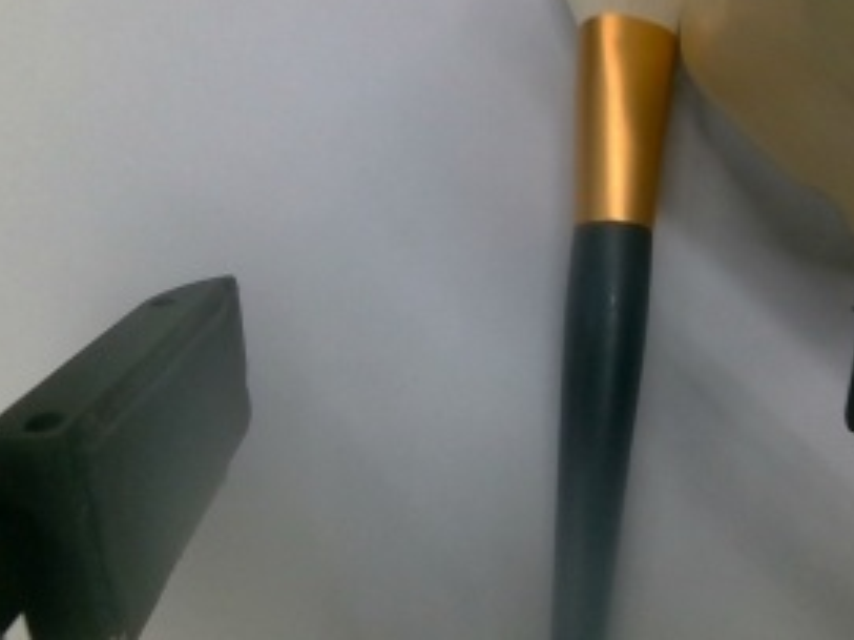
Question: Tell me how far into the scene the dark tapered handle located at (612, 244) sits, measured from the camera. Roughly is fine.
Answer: Relative to the camera, the dark tapered handle located at (612, 244) sits at a depth of 14 cm.

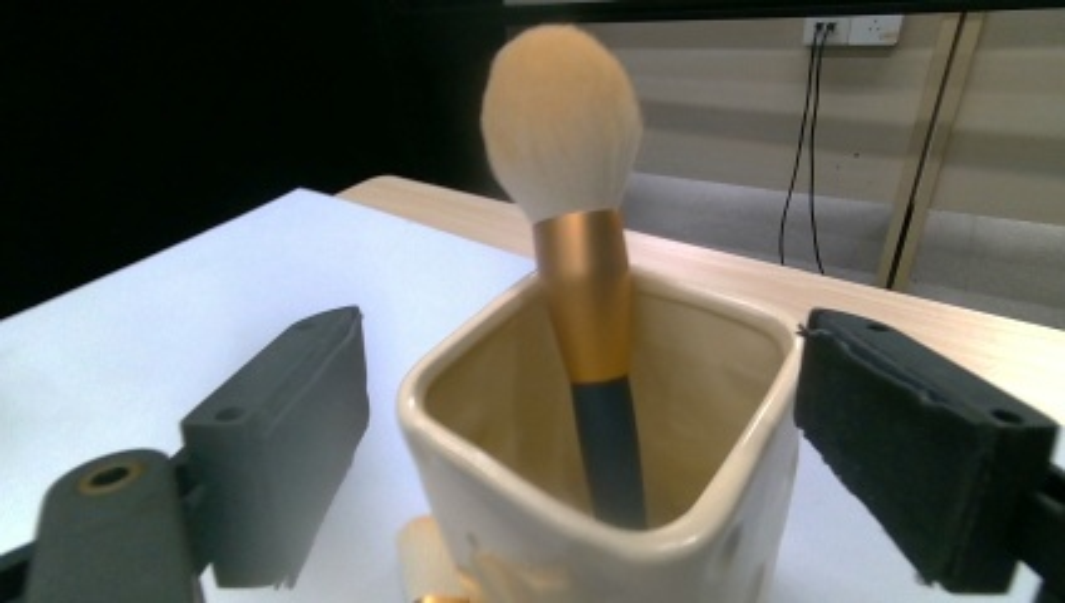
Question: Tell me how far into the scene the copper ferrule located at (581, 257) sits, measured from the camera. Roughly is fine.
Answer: Relative to the camera, the copper ferrule located at (581, 257) sits at a depth of 14 cm.

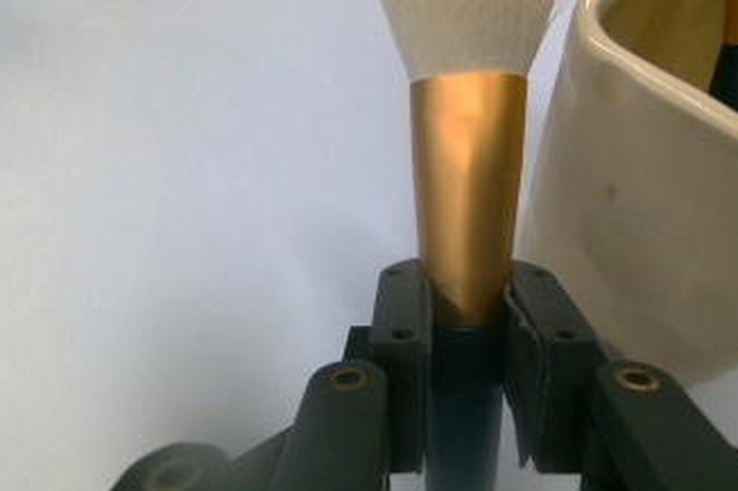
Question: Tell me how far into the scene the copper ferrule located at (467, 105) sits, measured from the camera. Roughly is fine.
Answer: Relative to the camera, the copper ferrule located at (467, 105) sits at a depth of 8 cm.

